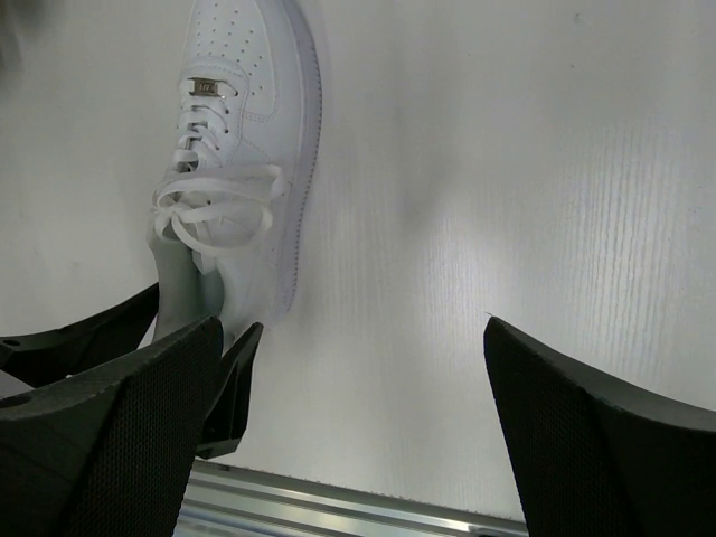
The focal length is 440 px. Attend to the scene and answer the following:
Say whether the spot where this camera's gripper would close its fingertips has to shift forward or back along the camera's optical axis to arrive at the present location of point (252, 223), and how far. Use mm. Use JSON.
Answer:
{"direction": "forward", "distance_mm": 151}

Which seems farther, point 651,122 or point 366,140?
point 366,140

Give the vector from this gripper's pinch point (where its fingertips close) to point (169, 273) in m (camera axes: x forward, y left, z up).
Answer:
(0.140, 0.123, 0.014)

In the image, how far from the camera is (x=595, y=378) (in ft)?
0.300

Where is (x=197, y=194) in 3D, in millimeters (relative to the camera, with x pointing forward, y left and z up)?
(278, 103, 47)

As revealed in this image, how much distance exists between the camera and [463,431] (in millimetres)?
369

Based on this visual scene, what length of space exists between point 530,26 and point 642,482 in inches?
11.76

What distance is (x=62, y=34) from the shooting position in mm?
401

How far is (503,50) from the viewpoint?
293mm

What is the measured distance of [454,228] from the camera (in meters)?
0.331

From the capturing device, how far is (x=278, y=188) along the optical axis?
32.4 cm

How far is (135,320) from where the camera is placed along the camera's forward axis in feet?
1.015

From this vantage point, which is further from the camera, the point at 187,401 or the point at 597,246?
the point at 597,246

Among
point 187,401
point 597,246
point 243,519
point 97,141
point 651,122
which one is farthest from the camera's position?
point 243,519

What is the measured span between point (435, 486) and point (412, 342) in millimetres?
138

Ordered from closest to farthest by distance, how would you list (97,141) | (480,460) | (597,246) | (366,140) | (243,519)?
1. (597,246)
2. (366,140)
3. (480,460)
4. (97,141)
5. (243,519)

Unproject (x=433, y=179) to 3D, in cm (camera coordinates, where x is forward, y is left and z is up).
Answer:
(32.7, -5.5, 6.6)

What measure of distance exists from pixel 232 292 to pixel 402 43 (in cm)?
21.4

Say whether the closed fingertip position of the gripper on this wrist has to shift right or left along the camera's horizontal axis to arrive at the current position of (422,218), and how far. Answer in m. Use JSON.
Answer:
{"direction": "right", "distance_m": 0.051}

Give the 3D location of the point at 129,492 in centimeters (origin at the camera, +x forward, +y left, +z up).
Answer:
(8.8, 4.7, -4.6)

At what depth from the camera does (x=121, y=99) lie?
0.397 meters

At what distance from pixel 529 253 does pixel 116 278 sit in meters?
0.399

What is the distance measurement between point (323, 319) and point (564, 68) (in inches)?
10.29

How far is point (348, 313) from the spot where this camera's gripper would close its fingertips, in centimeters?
22.8

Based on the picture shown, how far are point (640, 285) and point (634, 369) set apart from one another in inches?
2.49

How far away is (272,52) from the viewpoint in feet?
0.984
